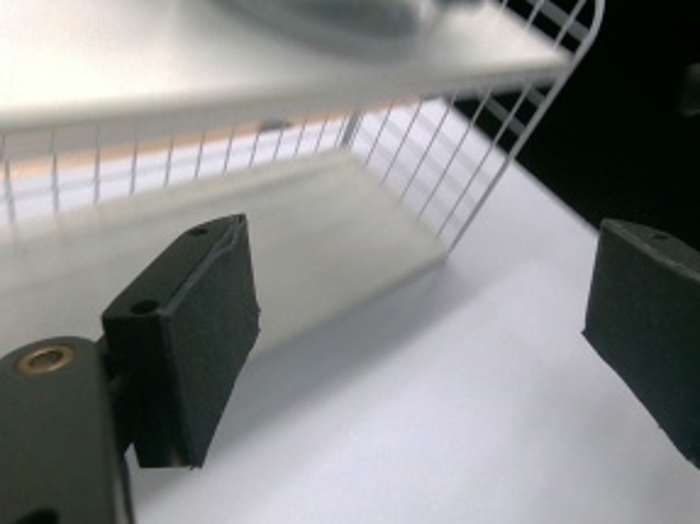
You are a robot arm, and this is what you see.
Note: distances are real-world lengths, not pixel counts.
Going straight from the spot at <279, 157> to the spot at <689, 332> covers 42cm.
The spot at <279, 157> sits 47cm from the camera.
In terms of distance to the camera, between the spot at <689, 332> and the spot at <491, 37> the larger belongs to the spot at <491, 37>.
